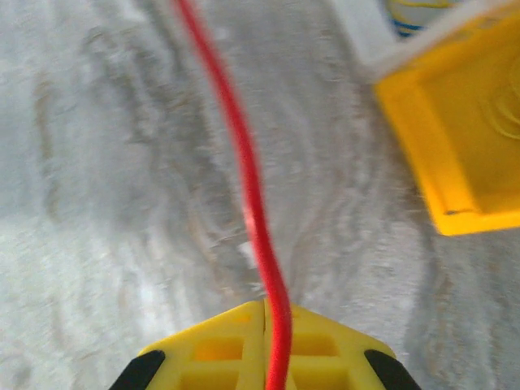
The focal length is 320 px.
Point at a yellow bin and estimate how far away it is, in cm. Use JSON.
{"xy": [450, 103], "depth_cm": 24.8}
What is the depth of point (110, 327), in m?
0.256
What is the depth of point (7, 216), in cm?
26.0
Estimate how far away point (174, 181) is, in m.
0.257
